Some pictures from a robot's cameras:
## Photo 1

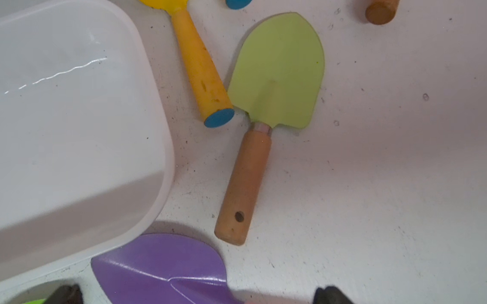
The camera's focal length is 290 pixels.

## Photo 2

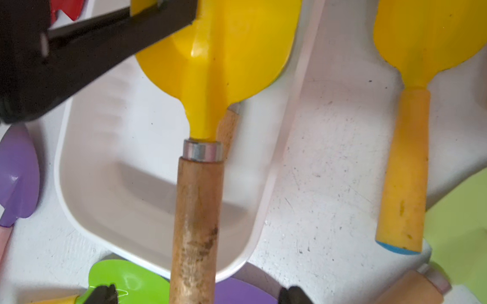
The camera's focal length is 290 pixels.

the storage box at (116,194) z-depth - 25.8 cm
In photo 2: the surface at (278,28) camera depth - 13.0 cm
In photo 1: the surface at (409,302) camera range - 24.4 cm
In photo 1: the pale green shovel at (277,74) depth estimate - 25.5 cm
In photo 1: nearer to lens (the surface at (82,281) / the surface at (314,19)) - The surface at (82,281)
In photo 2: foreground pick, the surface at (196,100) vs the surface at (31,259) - The surface at (196,100)
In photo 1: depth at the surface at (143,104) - 24.1 cm
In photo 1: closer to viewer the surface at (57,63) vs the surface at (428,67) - The surface at (57,63)
